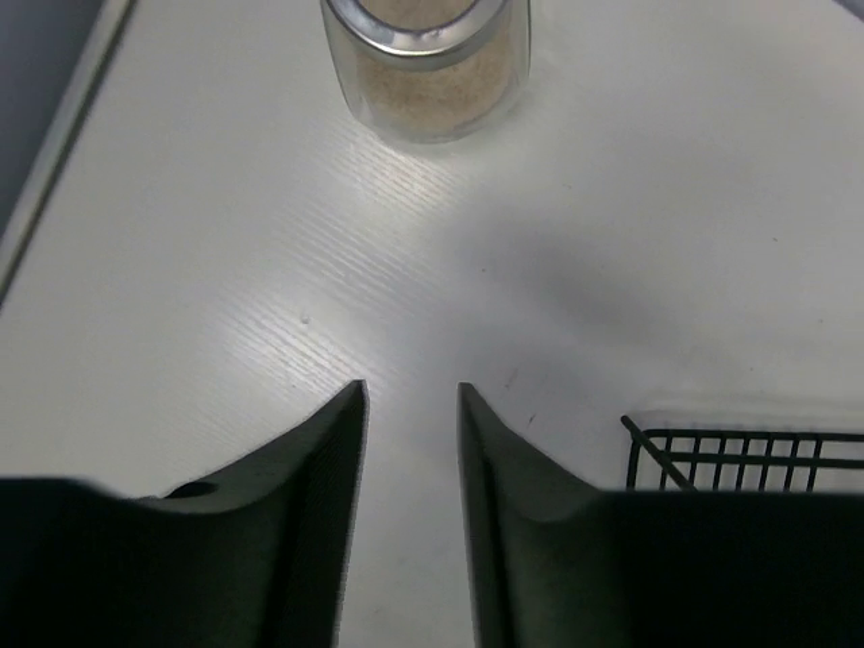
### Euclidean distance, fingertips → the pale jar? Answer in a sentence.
The pale jar sits 0.12 m from the gripper's fingertips.

